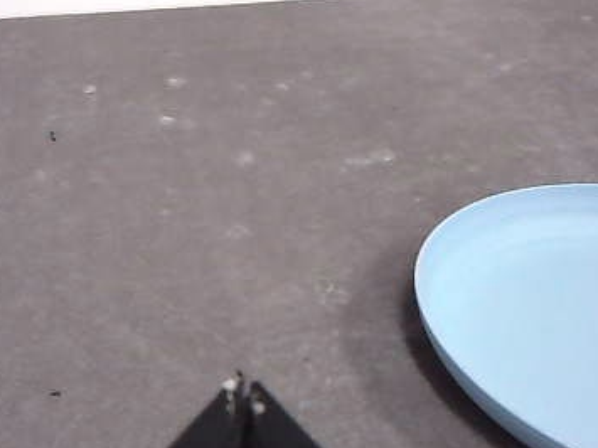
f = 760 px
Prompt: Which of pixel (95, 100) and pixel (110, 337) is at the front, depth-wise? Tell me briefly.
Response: Pixel (110, 337) is closest.

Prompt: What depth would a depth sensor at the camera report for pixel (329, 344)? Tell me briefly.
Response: It's roughly 32.8 centimetres from the lens.

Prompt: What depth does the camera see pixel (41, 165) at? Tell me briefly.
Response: Pixel (41, 165) sits about 46.2 centimetres away.

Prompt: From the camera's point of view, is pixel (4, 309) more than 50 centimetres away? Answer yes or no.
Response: no

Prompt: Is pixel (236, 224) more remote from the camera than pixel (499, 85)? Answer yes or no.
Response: no

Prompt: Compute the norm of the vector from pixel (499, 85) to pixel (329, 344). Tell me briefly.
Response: approx 34.2 centimetres

